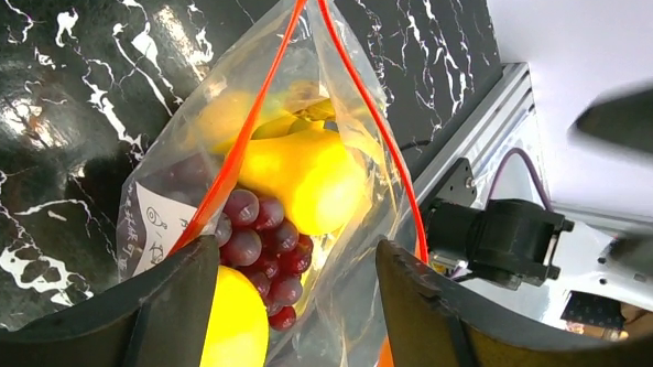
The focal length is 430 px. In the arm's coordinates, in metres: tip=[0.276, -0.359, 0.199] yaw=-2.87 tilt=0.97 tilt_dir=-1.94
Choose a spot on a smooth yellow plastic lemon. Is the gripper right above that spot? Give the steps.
Smooth yellow plastic lemon: pixel (236, 346)
Spot straight below the gripper: (117, 186)
Error right in the picture: about 0.010 m
Error up in the picture: about -0.064 m
Picture right, in the arm's axes = (cos(yaw), sin(yaw)) = (cos(-2.87), sin(-2.87)) = (-0.963, -0.268)
Picture up, in the arm's axes = (-sin(yaw), cos(yaw)) = (0.268, -0.963)
Move = error right * picture right + error up * picture up = 0.010 * (-0.963, -0.268) + (-0.064) * (0.268, -0.963) = (-0.027, 0.059) m
Goal = tip + move = (0.276, -0.359) + (-0.027, 0.059) = (0.249, -0.300) m
Distance to move = sqrt((-0.027)^2 + 0.059^2) = 0.065 m
Lined up (within 0.02 m)? 0.065 >= 0.02, so no
